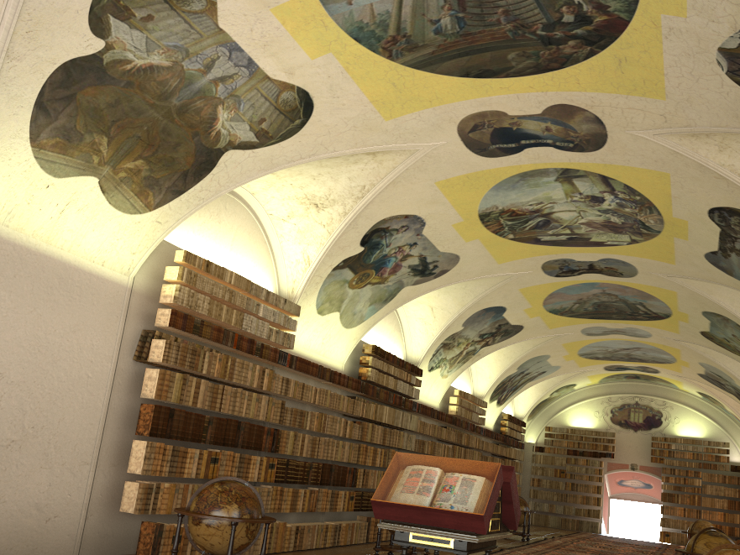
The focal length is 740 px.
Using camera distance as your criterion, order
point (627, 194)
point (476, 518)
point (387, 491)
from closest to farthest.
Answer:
point (476, 518)
point (387, 491)
point (627, 194)

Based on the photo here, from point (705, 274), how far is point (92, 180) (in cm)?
1336

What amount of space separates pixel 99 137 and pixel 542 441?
31962 mm

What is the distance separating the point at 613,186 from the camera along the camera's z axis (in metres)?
14.0

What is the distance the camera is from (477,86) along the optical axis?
11218 mm

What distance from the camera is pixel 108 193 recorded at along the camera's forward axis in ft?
34.9

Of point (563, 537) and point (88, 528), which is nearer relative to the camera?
point (88, 528)

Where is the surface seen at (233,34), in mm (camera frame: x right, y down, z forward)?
(-1736, -3079, 9597)

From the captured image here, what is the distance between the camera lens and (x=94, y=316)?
35.8ft

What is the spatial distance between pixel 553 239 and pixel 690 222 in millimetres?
3715

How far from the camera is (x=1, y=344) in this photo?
9484mm

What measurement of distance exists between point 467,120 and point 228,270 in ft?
15.7

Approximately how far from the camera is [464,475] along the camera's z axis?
315 inches

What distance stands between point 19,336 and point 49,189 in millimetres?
1950

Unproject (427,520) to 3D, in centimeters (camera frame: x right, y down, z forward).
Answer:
(61, 256, 775)

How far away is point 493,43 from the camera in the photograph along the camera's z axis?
10098 millimetres

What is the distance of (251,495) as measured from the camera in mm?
9349

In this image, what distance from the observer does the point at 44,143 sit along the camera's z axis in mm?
9487

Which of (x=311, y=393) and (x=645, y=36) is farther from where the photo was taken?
(x=311, y=393)

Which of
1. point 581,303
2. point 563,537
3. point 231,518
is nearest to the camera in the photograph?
point 231,518

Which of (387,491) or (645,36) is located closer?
(387,491)

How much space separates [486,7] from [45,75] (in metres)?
5.38

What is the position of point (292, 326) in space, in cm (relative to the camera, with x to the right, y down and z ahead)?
(-156, 99, 1508)
